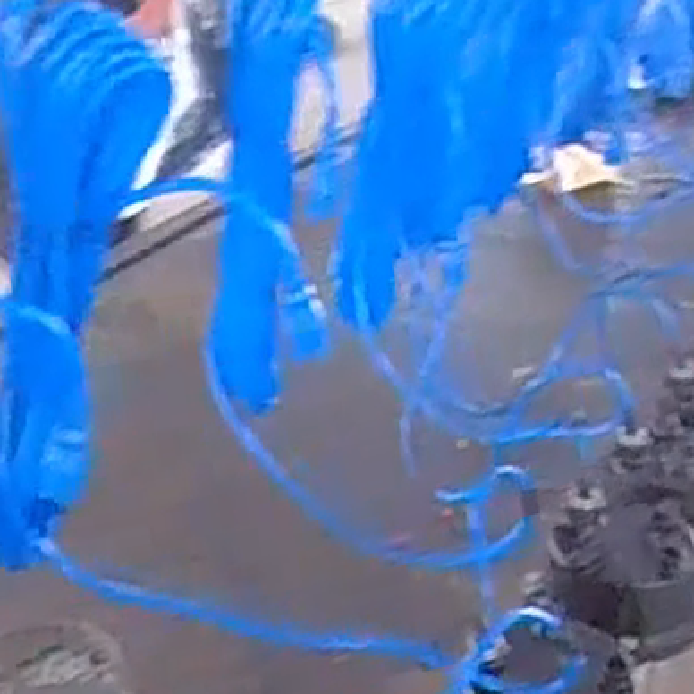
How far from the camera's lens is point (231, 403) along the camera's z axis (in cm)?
105.0

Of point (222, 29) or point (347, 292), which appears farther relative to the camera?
point (347, 292)

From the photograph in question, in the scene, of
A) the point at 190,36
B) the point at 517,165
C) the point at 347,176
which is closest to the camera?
the point at 190,36

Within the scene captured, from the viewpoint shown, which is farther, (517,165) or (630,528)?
(517,165)

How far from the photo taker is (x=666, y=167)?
2.169 m

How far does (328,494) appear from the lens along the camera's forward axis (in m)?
1.288

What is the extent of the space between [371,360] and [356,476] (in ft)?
0.387

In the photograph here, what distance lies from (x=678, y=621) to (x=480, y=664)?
20.0 cm

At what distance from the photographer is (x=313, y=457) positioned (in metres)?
1.287

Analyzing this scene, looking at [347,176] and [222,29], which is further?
[347,176]

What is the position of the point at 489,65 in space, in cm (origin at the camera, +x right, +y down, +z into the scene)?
(13.8, -27.2, 130.7)

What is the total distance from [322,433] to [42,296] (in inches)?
20.73

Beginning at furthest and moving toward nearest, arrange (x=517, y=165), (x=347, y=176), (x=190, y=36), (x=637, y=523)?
(x=517, y=165) → (x=347, y=176) → (x=637, y=523) → (x=190, y=36)

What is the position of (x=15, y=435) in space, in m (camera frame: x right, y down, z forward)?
(-0.202, 0.054, 0.836)

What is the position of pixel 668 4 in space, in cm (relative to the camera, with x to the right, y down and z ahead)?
(45.8, -48.9, 192.0)

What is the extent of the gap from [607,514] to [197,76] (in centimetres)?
44.0

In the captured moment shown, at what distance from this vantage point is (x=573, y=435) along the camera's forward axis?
105.7cm

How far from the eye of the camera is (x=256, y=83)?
37.08 inches

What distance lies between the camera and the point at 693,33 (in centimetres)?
200.5

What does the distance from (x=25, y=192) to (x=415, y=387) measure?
0.598 m

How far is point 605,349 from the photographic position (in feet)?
4.425

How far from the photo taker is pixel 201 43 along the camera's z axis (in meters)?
0.927

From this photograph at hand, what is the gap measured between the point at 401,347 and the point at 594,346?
8.18 inches
